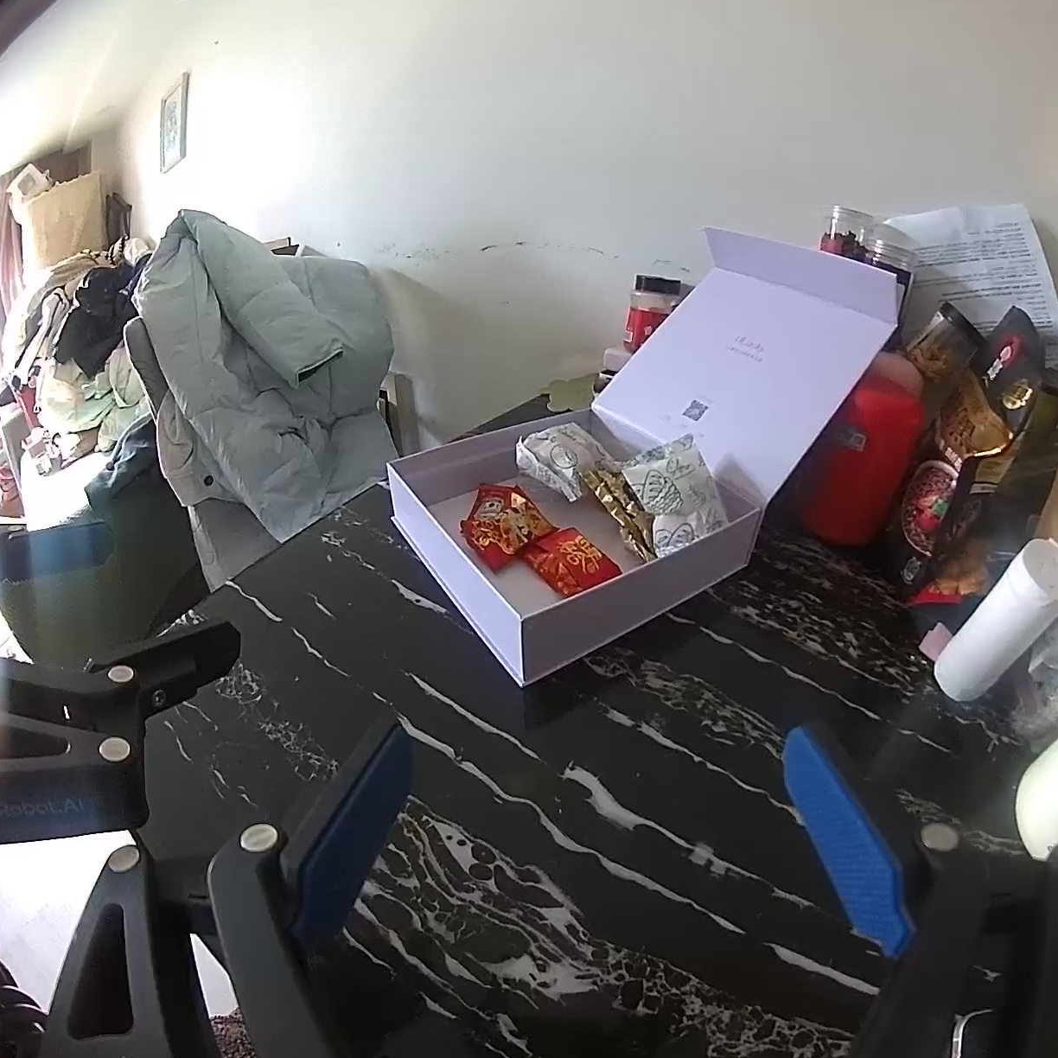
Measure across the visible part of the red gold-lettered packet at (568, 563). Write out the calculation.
Physical span ≈ 4.4 cm
Edge pixels: (549, 584), (589, 541)
Span in the image = √((589 − 549)² + (584 − 541)²) = 59 px
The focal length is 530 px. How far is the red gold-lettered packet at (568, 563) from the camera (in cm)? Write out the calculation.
Distance from the camera = focal length × physical span / span in the image = 530 × 4.4 / 59 = 39.5 cm
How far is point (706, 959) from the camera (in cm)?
20.8
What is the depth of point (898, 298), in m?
0.361
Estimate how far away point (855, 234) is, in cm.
44.3
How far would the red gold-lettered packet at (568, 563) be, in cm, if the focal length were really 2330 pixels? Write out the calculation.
Distance from the camera = focal length × physical span / span in the image = 2330 × 4.4 / 59 = 173.8 cm
